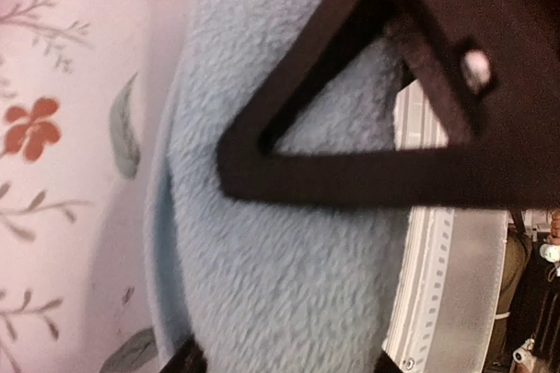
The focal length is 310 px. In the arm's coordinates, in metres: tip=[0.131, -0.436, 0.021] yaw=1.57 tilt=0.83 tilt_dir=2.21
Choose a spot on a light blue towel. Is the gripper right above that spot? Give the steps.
Light blue towel: at (283, 290)
Spot straight below the gripper: (243, 326)
Error right in the image: about -0.014 m (measured parallel to the ground, though from here the point appears right of the landing spot)
Error up in the image: about 0.027 m
Image right, in the arm's axes = (cos(yaw), sin(yaw)) = (cos(1.57), sin(1.57)) = (0.001, 1.000)
Image up, in the arm's axes = (-sin(yaw), cos(yaw)) = (-1.000, 0.001)
Move = error right * image right + error up * image up = -0.014 * (0.001, 1.000) + 0.027 * (-1.000, 0.001) = (-0.027, -0.014) m
Goal = tip + move = (0.131, -0.436) + (-0.027, -0.014) = (0.104, -0.450) m
Distance to move = sqrt((-0.027)^2 + (-0.014)^2) = 0.030 m
Lined up (within 0.02 m)? 0.030 >= 0.02, so no
